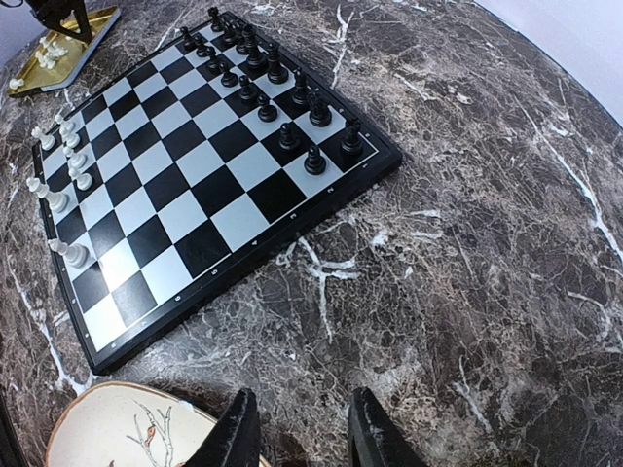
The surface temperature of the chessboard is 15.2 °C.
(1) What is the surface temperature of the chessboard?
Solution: 15.2 °C
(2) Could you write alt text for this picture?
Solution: A chessboard with pieces at opposite ends sits on a dark marbled table, with a gripper's tips at the bottom edge.
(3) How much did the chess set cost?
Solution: I can't tell the chess set's price from a photo.
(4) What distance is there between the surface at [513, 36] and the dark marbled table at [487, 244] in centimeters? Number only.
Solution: 28.5
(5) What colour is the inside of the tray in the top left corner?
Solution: Gold or yellowish
